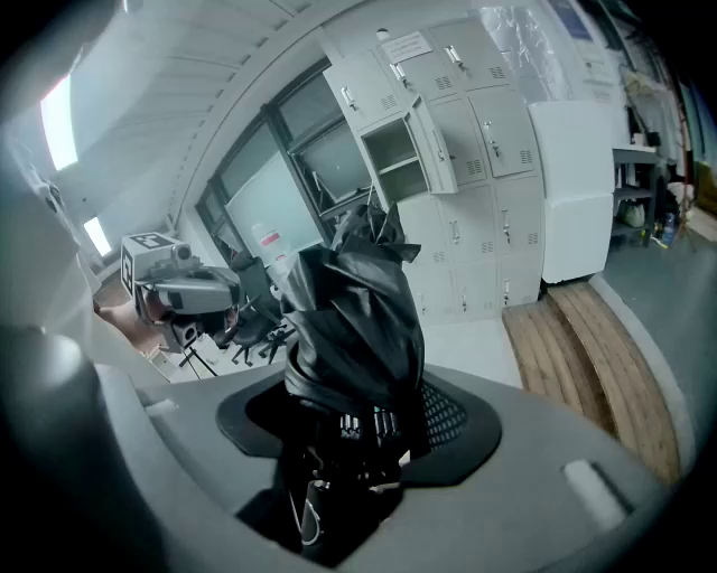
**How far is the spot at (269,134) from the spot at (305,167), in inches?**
roughly 29.0 inches

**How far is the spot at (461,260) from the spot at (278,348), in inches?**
roughly 78.6 inches

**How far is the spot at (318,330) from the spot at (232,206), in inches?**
roughly 133.7 inches

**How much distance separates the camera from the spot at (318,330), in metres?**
Approximately 0.076 metres.

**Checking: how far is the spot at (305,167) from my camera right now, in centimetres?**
Depth: 169.1 centimetres.

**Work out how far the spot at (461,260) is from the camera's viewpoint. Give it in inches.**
Roughly 36.4 inches.

